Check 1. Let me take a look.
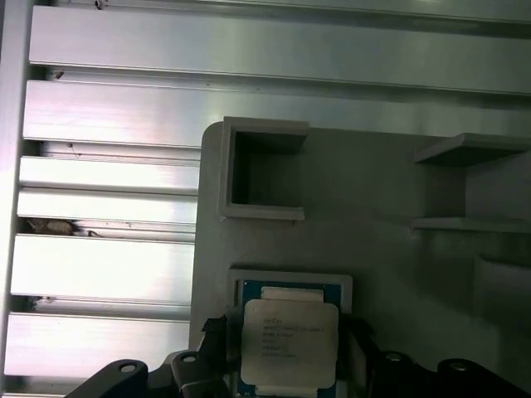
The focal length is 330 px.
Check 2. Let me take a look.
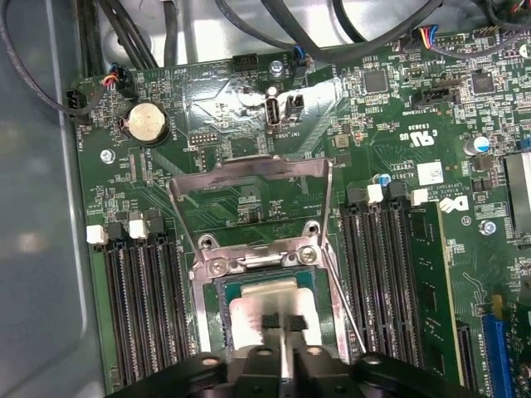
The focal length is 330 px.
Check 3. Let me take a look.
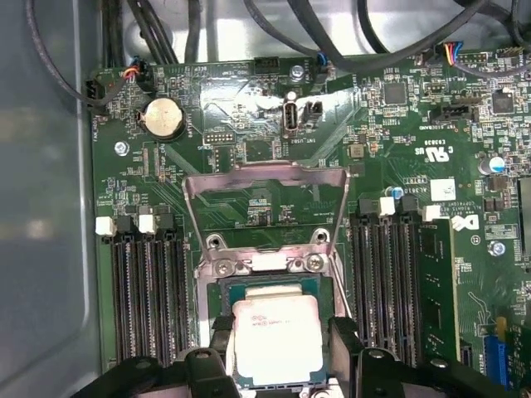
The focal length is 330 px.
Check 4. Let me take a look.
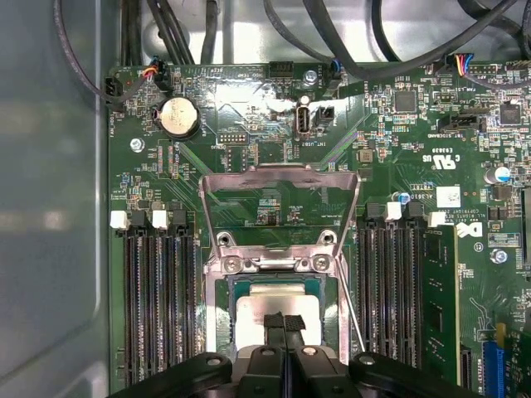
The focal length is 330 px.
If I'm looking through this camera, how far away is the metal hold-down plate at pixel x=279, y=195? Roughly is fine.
about 179 mm

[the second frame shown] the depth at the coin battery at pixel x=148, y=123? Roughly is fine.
about 170 mm

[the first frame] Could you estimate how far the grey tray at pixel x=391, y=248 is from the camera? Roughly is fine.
about 163 mm

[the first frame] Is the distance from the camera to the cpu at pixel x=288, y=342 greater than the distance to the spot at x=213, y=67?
no

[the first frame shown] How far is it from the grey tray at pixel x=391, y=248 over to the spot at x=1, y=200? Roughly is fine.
about 200 mm

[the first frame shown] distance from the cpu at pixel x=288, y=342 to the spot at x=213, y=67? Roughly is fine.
about 141 mm

